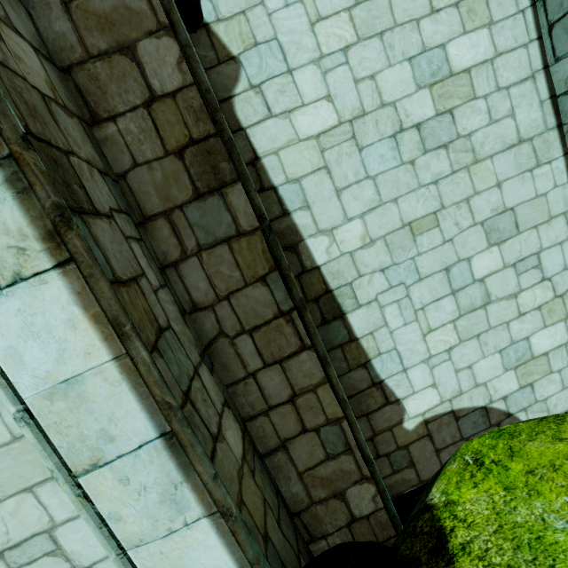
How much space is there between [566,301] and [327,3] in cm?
454

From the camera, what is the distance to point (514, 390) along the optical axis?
150 inches

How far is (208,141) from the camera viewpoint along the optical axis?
2293 millimetres

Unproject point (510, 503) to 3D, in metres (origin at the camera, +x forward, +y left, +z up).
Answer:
(1.03, -0.83, -0.80)

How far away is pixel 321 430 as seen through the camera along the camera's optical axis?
9.12ft

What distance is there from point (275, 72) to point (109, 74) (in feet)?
5.15

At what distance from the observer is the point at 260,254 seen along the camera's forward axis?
2.47 m

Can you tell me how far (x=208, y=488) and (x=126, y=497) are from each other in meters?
0.45

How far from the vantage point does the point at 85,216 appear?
1.54 metres

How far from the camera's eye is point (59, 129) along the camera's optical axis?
171cm

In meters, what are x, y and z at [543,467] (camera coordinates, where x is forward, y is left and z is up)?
(1.11, -1.02, -0.72)

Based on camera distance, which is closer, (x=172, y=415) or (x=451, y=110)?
(x=172, y=415)

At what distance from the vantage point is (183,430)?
1521 millimetres

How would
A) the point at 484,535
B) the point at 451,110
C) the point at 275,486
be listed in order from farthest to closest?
1. the point at 451,110
2. the point at 275,486
3. the point at 484,535

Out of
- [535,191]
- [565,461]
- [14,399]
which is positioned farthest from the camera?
[535,191]

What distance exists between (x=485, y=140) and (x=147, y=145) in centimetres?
359

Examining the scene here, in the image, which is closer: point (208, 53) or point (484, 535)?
point (484, 535)

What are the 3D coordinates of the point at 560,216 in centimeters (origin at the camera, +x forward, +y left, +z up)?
(352, -343, 84)

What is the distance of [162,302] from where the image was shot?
2047mm

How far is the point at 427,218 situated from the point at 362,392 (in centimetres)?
225

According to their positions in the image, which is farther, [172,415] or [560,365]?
[560,365]

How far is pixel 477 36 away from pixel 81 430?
4.97 meters

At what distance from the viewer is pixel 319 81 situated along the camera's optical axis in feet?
9.77
